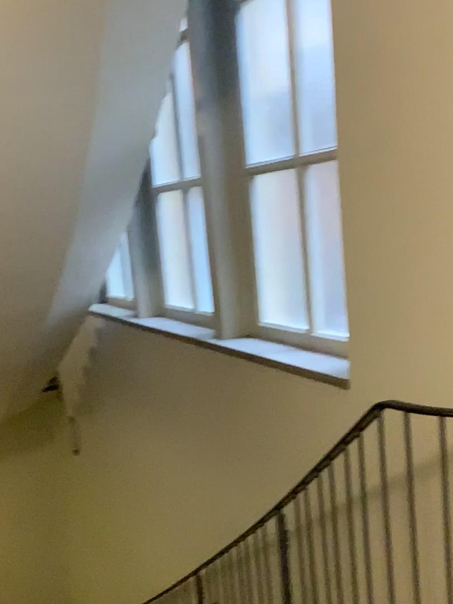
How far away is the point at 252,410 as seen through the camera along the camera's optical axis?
4.51 metres

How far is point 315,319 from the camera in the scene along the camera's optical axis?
4.60m

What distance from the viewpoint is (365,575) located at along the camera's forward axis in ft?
9.81

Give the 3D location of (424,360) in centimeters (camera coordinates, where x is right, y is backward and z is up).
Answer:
(67, -299, -20)

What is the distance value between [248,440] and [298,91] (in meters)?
1.74

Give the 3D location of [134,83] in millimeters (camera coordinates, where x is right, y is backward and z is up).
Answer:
(-416, -4203, 995)

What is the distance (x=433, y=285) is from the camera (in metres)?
2.88

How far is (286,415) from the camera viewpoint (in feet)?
13.7

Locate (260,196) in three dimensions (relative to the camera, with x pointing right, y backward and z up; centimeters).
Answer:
(19, -490, 57)

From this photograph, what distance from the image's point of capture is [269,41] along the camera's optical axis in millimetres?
4501

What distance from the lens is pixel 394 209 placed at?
10.0 ft

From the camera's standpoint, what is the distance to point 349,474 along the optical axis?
11.4ft

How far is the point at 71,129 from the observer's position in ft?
14.1

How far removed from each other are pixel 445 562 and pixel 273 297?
7.50 ft
